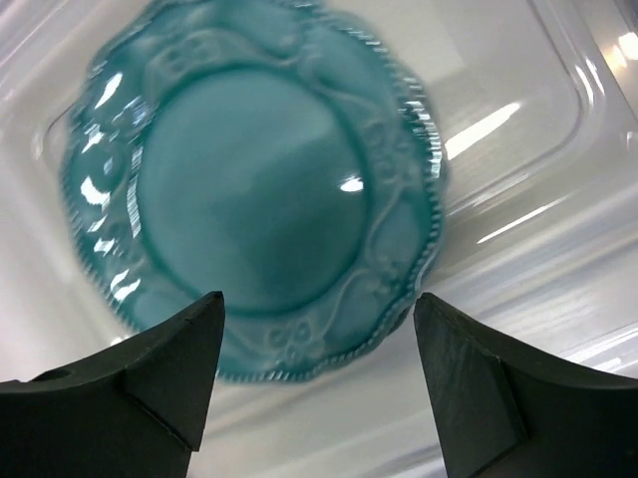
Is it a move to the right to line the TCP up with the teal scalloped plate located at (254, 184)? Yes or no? no
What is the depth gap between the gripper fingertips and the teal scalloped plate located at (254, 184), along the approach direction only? 9.0 cm
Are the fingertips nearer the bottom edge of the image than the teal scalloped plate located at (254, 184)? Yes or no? yes
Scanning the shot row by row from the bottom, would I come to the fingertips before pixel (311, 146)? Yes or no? yes
